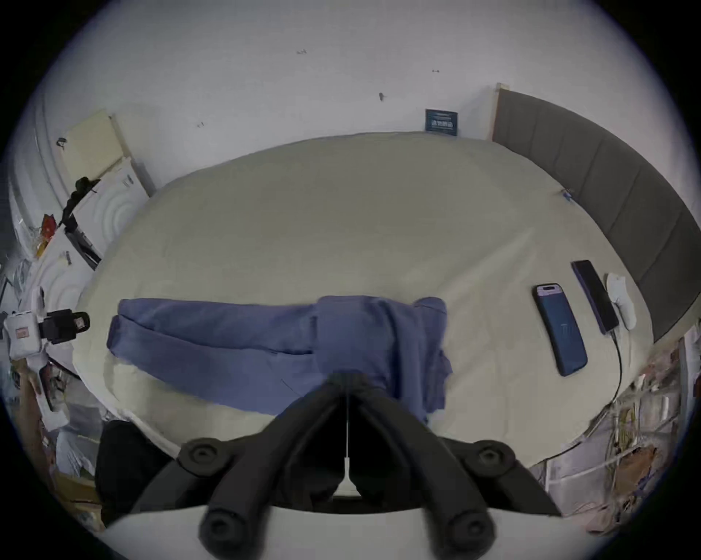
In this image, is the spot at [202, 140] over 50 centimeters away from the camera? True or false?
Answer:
True
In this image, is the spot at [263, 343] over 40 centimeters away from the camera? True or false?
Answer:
False
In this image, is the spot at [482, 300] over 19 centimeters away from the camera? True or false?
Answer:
True
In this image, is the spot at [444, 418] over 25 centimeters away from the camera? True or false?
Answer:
False
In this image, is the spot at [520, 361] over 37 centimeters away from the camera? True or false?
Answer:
False
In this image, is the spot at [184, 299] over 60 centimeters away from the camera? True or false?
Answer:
False
